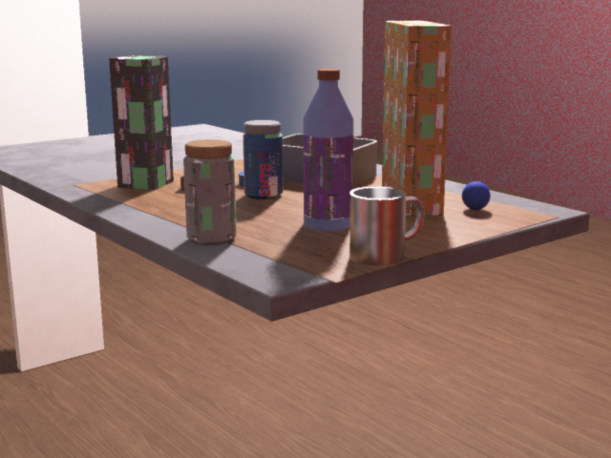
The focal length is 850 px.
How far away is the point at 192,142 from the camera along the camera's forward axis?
1102 mm

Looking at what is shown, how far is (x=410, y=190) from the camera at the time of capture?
1235 mm

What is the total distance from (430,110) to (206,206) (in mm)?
353

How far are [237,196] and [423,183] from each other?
0.31 m

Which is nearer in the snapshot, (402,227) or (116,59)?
(402,227)

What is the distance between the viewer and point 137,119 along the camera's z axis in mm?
1386

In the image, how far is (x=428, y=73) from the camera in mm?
1192

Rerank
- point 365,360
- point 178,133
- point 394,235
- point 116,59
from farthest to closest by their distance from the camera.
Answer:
point 365,360, point 178,133, point 116,59, point 394,235

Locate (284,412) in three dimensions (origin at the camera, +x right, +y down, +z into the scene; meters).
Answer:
(-0.063, 0.539, 2.507)

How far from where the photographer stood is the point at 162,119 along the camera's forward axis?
1.42 metres

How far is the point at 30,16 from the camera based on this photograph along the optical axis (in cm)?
256.4

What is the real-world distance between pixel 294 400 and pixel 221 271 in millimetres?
1643

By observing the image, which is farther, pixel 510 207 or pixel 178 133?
pixel 178 133

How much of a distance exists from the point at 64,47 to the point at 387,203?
191.8cm

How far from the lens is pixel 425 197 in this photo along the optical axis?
1.24 meters

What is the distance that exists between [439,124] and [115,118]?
535 millimetres

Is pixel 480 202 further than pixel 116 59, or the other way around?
pixel 116 59

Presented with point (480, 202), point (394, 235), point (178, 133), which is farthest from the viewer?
point (178, 133)

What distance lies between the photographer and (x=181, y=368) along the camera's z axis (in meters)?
2.81

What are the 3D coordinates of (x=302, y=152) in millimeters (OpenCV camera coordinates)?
(-6, -130, 1446)

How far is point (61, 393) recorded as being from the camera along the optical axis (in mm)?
2642

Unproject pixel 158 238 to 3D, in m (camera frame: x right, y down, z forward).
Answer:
(-0.196, 0.012, 1.145)

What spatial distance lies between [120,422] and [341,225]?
151.7 centimetres
